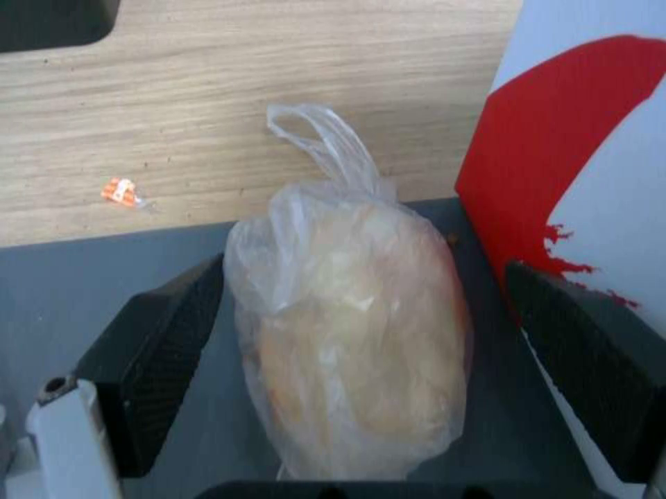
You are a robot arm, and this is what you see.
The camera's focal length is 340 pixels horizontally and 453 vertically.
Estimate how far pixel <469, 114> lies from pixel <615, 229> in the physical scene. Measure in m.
Around 0.15m, point to point.
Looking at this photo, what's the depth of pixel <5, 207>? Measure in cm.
19cm from the camera.
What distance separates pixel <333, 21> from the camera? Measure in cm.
28cm or so.
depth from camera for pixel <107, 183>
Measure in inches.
Approximately 8in.
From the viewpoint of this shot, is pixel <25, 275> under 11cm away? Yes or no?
No
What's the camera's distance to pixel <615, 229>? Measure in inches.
I'd say 4in.
